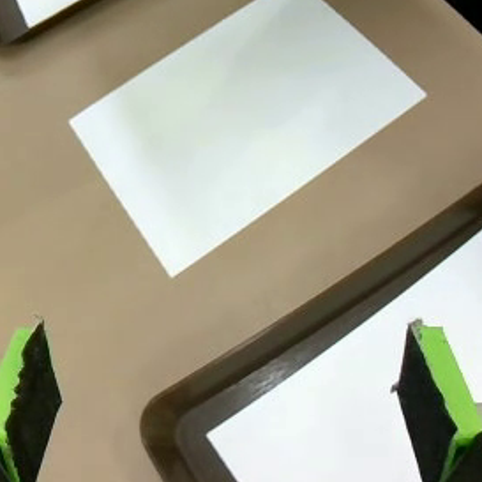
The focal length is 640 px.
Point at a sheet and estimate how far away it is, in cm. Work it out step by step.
Position in the image: (263, 101)
Edges: (120, 199), (358, 32)
Size in the image = sqrt((358 - 120)^2 + (199 - 32)^2) = 291 px
Actual size ≈ 29.5 cm
Depth = focal length * actual size / size in the image = 640 * 29.5 / 291 = 64.9 cm
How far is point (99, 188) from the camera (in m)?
0.606
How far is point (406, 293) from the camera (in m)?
0.503
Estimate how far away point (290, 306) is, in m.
0.522
